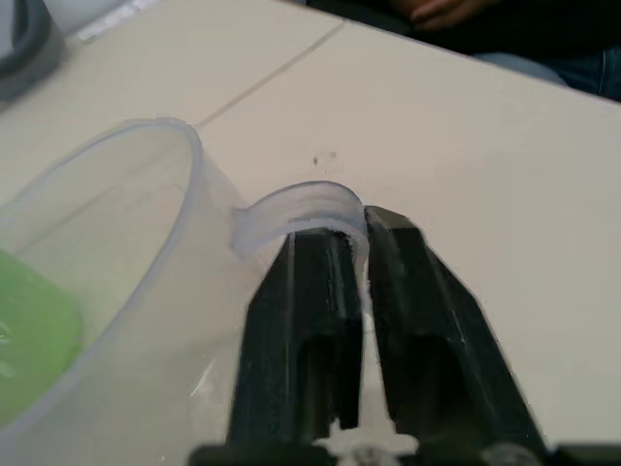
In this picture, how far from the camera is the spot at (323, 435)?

6.4 centimeters

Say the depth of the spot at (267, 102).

27.2 centimeters

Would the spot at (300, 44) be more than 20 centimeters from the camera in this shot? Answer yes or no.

yes

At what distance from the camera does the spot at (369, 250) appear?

8.0 centimeters

